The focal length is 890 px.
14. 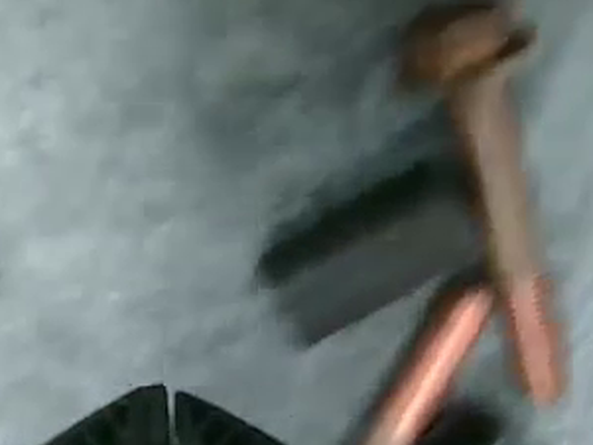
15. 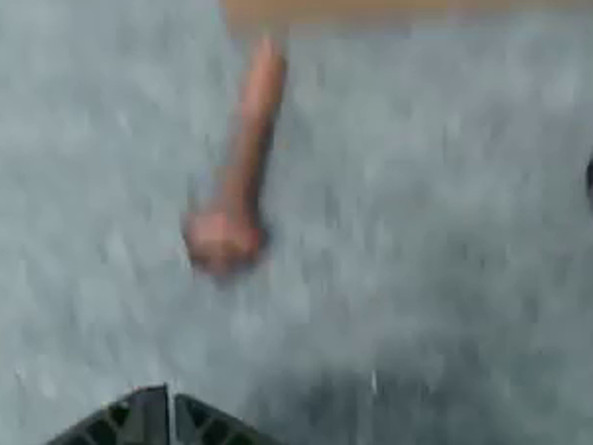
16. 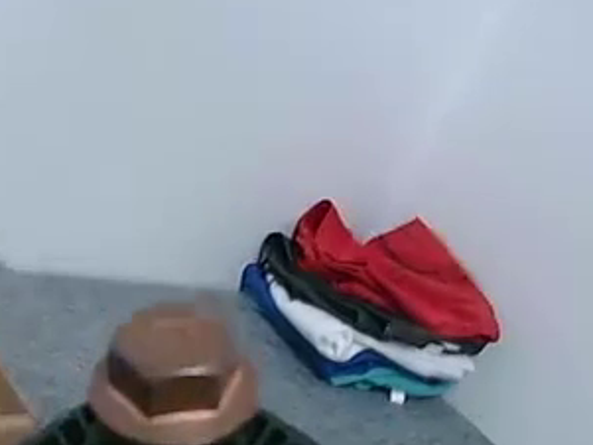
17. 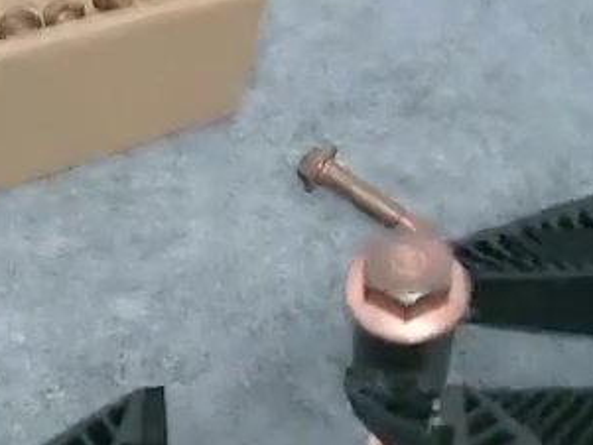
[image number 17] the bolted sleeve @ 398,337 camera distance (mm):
151
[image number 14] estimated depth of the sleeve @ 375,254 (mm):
147
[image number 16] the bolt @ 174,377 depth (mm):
105
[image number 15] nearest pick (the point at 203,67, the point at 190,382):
point at 190,382
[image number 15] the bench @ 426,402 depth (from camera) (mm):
202
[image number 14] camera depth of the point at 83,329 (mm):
162
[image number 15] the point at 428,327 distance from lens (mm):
212
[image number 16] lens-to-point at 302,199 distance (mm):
803
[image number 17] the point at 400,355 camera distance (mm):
155
